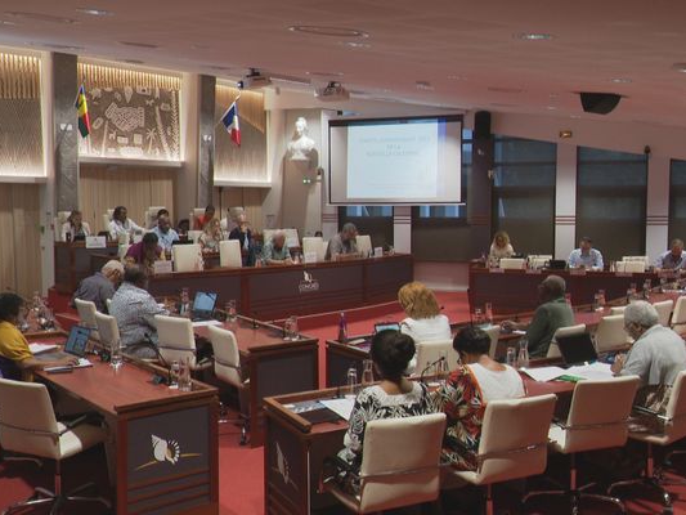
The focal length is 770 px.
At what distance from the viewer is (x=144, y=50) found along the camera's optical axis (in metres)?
7.57

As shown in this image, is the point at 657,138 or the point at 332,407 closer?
the point at 332,407

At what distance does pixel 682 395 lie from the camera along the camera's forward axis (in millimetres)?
4207

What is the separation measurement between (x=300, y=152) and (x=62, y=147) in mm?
5108

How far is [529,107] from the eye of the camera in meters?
11.1

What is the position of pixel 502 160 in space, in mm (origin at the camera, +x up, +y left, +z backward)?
(1819, -2987, -14284)

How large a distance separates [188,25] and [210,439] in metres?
2.69

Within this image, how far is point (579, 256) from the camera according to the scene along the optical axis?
10908mm

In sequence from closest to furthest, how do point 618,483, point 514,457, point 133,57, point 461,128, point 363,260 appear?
point 514,457 → point 618,483 → point 133,57 → point 363,260 → point 461,128

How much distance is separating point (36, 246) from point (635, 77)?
10.1 metres

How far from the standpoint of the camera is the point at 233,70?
9.41 m

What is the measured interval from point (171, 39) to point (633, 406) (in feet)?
14.0

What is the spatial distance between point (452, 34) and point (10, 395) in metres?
3.11

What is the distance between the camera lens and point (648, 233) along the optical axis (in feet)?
42.7

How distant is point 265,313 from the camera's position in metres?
9.74

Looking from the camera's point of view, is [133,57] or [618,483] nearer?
[618,483]

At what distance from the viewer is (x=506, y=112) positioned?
1384cm

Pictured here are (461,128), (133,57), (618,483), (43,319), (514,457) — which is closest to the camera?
(514,457)

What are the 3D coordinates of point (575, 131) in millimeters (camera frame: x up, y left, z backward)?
(2184, -4053, -13254)

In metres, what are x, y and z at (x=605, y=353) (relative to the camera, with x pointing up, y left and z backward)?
(-0.68, -1.87, -5.42)

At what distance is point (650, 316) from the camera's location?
444 centimetres

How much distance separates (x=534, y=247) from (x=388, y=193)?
2983 millimetres

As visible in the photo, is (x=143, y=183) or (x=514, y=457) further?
(x=143, y=183)
